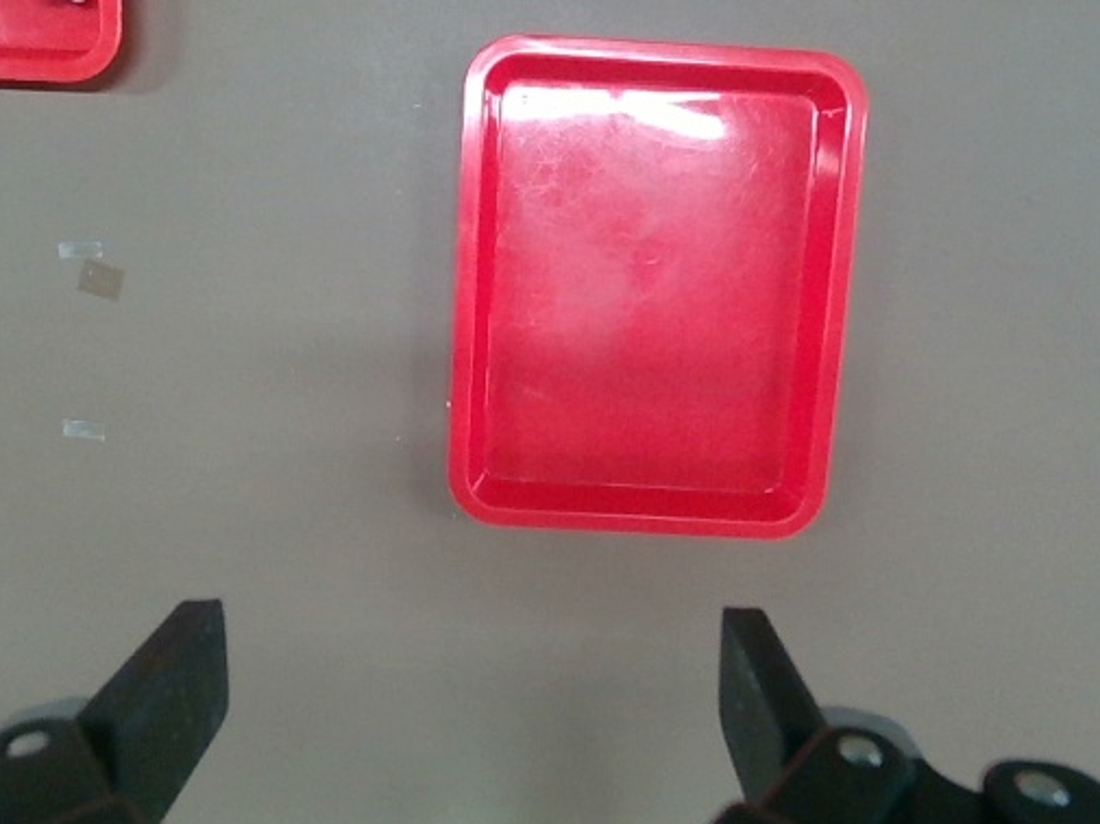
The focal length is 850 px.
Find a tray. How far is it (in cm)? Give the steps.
Position in the image: (658, 195)
Opposite edges: (640, 530), (669, 45)
Size in pixels = √((669 − 640)² + (530 − 45)²) = 486 px
Physical size ≈ 32.7 cm
Distance from the camera = focal length × physical size ÷ size in pixels = 850 × 32.7 ÷ 486 = 57.2 cm
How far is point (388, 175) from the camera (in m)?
0.583
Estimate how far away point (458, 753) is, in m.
0.649
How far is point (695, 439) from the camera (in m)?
0.609
